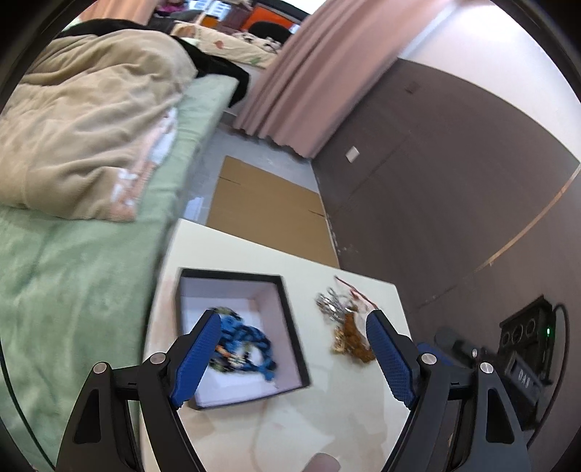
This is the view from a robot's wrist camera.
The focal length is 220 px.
Is the spot at pixel (234, 269) set back farther from the camera than the spot at pixel (331, 263)? Write 1 for yes and 0 for no.
=> 0
Would you say the spot at pixel (324, 199) sits under 3000 millimetres away from the camera? Write 1 for yes and 0 for no.
=> 1
Could you work out the distance between the spot at pixel (324, 199) and the spot at pixel (190, 264)? In mm, please. No need to be exact. Digits only.
=> 1298
How far are the spot at pixel (170, 169) and the spot at pixel (196, 373) from each other? In mm, please. No need to be exact. Digits only.
=> 348
Which is nearer to us in this shot, the spot at pixel (196, 373) or the spot at pixel (190, 264)?
=> spot at pixel (196, 373)
How far from the camera would you say the spot at pixel (394, 211) is? In mm, please. No need to be exact. Digits only.
=> 922
Find the distance between the spot at pixel (331, 263) and the spot at pixel (234, 269). In mm, please. No need to be exact. Digits only.
=> 900
Compute the depth of the spot at pixel (170, 169) in camera coordinates. In mm, please. No need to be exact. Digits only.
=> 318
